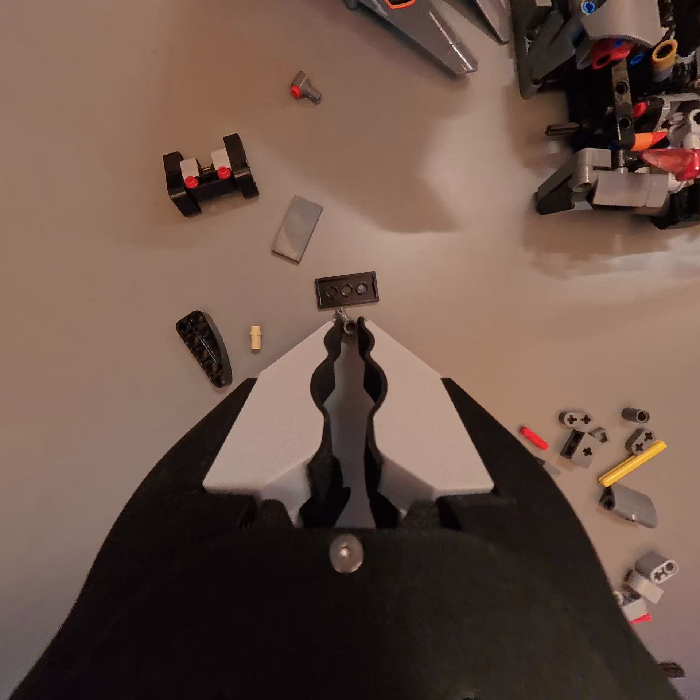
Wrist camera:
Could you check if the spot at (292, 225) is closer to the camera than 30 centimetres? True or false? true
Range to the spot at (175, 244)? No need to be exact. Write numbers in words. fifteen centimetres
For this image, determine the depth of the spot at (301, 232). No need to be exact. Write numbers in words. fifteen centimetres
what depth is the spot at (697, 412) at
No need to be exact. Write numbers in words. sixteen centimetres
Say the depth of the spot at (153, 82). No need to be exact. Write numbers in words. sixteen centimetres
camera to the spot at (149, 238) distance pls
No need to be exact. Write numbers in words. fifteen centimetres
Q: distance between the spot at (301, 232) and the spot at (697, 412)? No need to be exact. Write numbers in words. twenty-three centimetres
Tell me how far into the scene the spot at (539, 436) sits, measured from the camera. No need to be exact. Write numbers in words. sixteen centimetres
